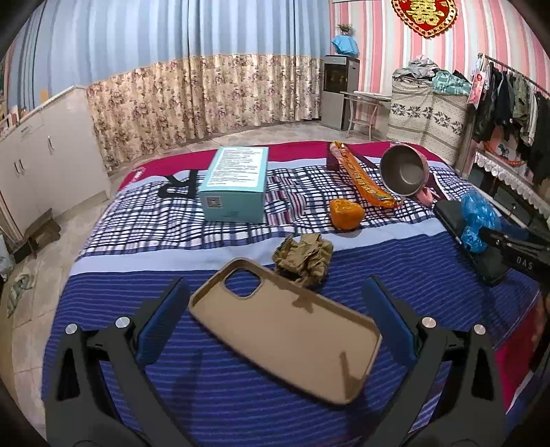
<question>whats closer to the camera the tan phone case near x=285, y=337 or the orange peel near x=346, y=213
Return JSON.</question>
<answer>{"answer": "tan phone case"}</answer>
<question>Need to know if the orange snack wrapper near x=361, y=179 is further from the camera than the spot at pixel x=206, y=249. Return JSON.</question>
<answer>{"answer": true}</answer>
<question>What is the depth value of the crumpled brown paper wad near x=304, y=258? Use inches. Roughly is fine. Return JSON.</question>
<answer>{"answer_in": 7}</answer>
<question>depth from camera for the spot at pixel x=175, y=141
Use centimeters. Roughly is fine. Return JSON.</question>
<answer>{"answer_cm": 194}</answer>
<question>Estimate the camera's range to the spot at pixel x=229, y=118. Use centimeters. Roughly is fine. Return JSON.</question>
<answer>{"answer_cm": 218}</answer>
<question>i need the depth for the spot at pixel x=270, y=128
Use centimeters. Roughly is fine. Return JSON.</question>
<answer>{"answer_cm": 244}</answer>
